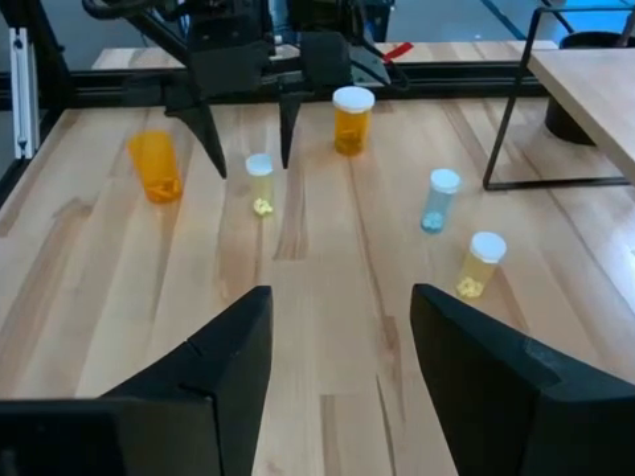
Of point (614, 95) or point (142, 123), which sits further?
point (142, 123)

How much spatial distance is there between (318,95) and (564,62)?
1.040 feet

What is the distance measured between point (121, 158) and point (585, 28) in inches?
23.55

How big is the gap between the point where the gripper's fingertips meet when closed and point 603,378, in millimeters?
57

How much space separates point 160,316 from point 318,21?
1.271 feet

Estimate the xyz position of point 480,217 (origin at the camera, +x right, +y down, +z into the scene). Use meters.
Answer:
(0.167, -0.021, 0.442)

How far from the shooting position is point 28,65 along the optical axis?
486 mm

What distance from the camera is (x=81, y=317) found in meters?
0.35

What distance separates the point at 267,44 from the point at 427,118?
0.33 meters

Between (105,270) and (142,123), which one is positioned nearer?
(105,270)

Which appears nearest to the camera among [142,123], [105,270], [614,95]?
[614,95]

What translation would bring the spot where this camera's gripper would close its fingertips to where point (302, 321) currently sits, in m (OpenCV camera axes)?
(-0.021, 0.051, 0.244)

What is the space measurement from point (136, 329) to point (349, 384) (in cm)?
17.5

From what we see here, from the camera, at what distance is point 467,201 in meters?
0.46

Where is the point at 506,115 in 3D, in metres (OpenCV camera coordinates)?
(0.183, -0.119, 0.418)

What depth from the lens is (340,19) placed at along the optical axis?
1.700 ft

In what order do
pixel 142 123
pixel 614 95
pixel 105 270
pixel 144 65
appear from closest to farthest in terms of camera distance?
1. pixel 614 95
2. pixel 105 270
3. pixel 142 123
4. pixel 144 65

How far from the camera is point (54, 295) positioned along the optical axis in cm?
36.5

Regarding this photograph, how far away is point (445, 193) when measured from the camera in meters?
0.39

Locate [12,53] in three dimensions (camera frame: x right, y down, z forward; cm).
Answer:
(-35.0, -21.2, 48.2)

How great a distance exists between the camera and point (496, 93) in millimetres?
607

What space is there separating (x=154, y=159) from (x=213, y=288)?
0.15 meters

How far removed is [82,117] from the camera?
0.56m

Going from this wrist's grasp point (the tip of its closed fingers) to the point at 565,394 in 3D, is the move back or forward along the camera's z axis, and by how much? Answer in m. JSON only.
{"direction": "back", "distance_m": 0.052}

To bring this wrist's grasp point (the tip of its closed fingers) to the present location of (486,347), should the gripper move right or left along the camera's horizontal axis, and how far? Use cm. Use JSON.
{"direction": "right", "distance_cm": 2.0}

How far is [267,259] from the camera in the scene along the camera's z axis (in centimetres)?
39.8

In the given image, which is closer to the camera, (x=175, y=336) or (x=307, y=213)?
(x=175, y=336)
